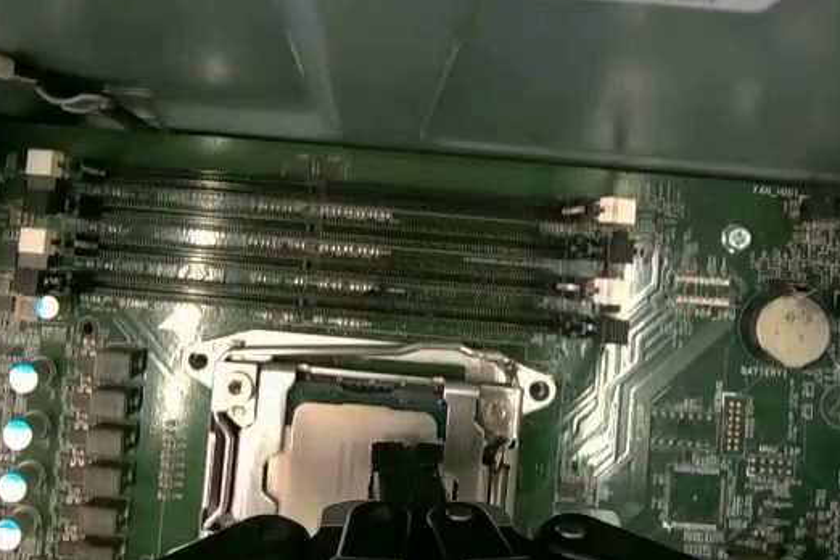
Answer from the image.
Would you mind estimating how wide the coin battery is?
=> 2.0cm.
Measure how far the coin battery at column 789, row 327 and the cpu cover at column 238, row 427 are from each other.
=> 15.1cm.
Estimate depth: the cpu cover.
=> 17.2cm.
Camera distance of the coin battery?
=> 17.0cm.
